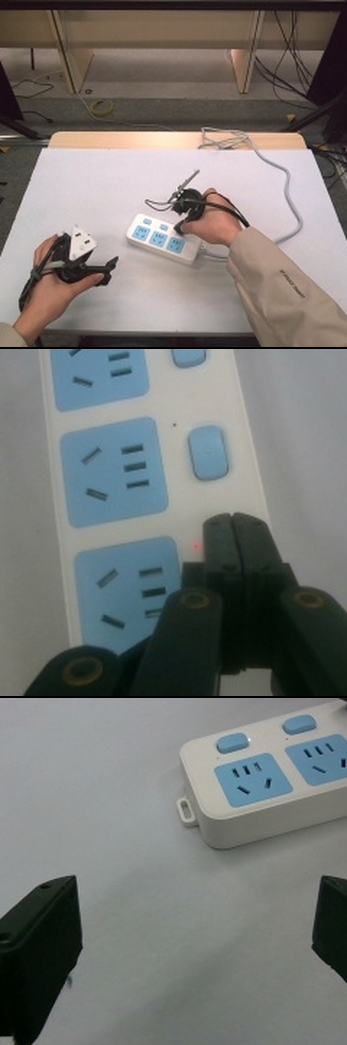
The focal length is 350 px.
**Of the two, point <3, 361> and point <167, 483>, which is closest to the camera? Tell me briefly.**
The closer one is point <167, 483>.

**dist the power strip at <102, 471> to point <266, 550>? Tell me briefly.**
Around 66 millimetres.

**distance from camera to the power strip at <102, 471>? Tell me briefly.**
Roughly 122 millimetres from the viewpoint.

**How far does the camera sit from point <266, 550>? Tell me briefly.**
It's 81 millimetres away.

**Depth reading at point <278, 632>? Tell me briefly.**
73 millimetres, roughly.

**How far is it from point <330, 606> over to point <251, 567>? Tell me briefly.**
The distance is about 18 millimetres.

